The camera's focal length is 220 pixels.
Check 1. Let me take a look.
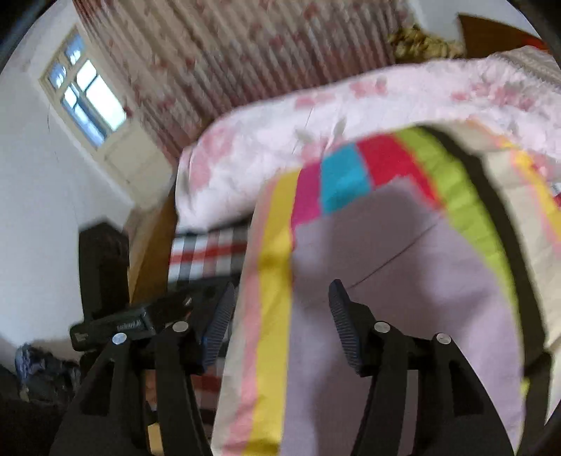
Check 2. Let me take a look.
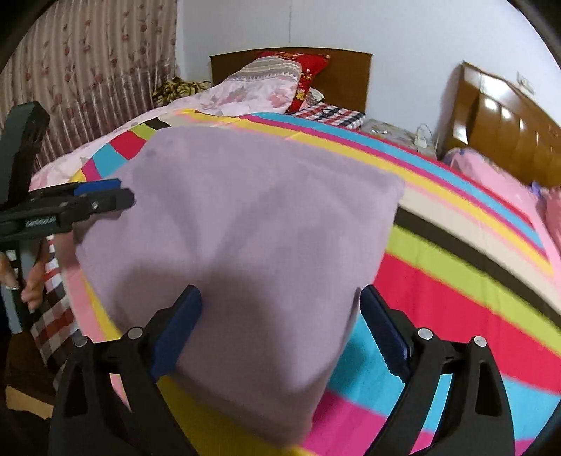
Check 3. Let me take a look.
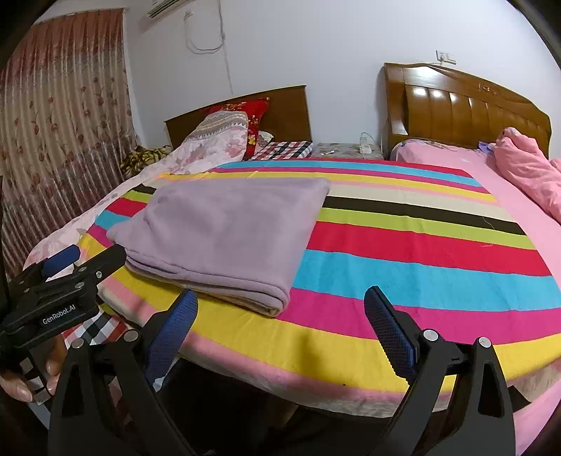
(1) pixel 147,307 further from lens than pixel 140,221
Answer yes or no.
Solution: no
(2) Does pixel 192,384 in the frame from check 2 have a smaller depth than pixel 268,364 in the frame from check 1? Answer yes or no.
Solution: yes
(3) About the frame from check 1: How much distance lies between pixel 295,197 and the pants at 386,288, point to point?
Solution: approximately 18.3 cm
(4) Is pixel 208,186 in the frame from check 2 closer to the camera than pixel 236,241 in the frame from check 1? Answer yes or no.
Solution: yes
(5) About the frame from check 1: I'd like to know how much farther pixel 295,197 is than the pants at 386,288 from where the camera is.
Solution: approximately 13.4 cm
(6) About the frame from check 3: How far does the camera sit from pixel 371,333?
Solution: approximately 16.2 cm
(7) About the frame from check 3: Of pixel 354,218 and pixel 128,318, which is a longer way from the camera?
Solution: pixel 354,218
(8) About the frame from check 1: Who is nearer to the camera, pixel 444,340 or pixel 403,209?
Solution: pixel 444,340
